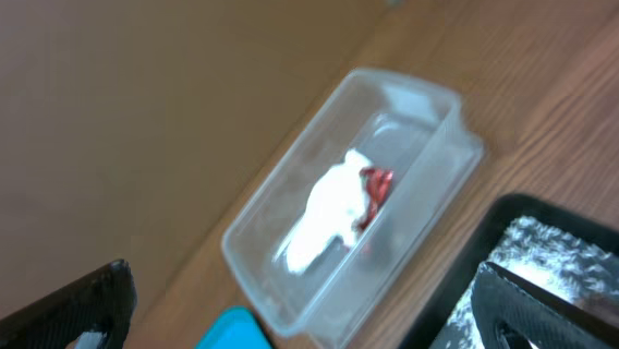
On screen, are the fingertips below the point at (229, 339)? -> no
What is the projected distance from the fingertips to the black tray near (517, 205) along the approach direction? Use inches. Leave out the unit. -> 9.2
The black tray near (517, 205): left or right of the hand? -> right
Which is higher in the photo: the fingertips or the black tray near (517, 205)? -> the black tray near (517, 205)
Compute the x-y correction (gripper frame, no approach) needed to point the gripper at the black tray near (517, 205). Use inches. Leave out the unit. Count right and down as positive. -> 8.6, 5.1
